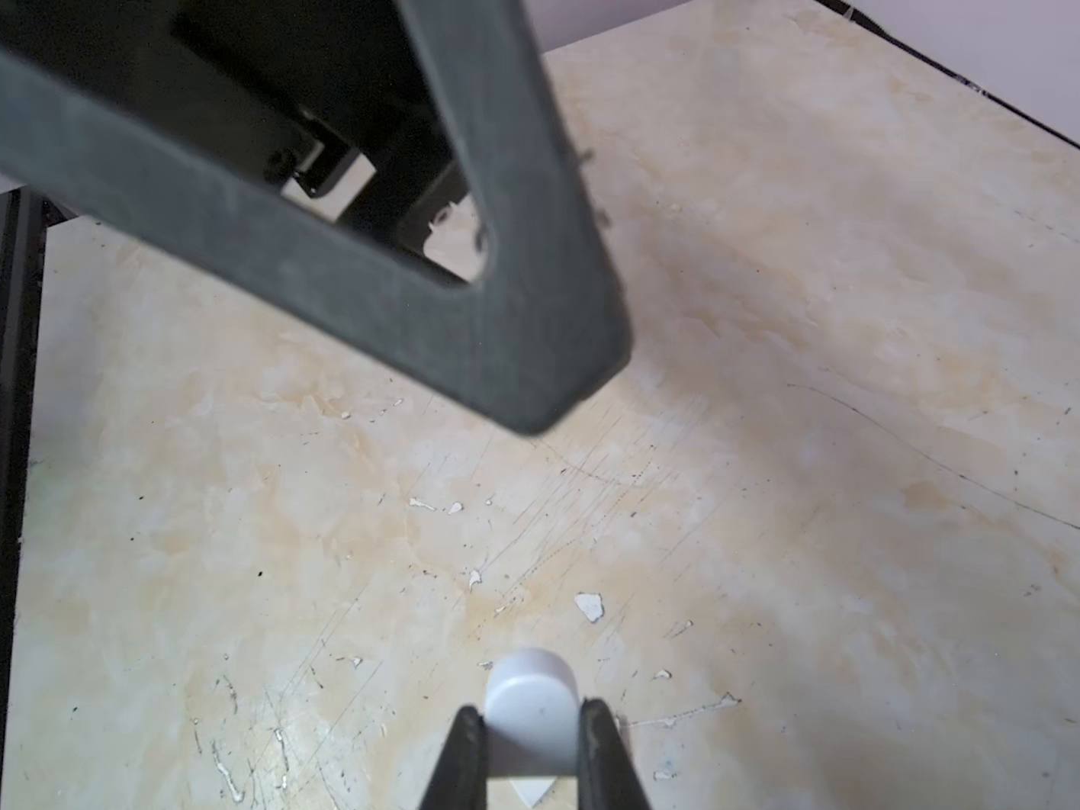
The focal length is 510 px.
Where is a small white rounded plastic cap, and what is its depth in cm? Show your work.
Position in the image: (530, 710)
Opposite edges: (483, 713), (578, 713)
Size in pixels = 578 - 483 = 95 px
Actual size ≈ 1.6 cm
Depth = focal length * actual size / size in pixels = 510 * 1.6 / 95 = 8.6 cm
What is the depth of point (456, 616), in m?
0.237
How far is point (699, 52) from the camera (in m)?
0.452
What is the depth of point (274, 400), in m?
0.308
